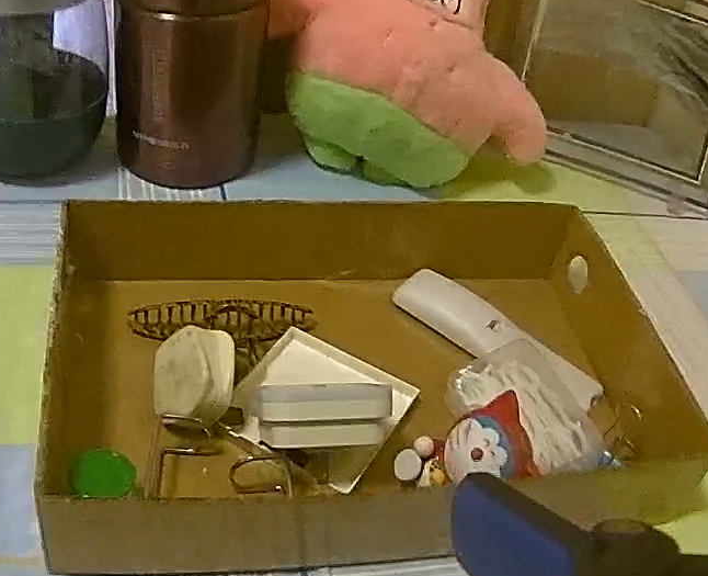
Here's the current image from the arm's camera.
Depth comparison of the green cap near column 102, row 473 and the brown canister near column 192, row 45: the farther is the brown canister.
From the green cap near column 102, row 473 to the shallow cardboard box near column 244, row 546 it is 0.073 metres.
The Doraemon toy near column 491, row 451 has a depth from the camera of 0.372 metres.
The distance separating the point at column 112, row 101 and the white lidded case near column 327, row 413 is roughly 0.387 metres.
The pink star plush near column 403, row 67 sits 0.564 metres from the camera.
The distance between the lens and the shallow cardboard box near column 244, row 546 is 0.348 metres.
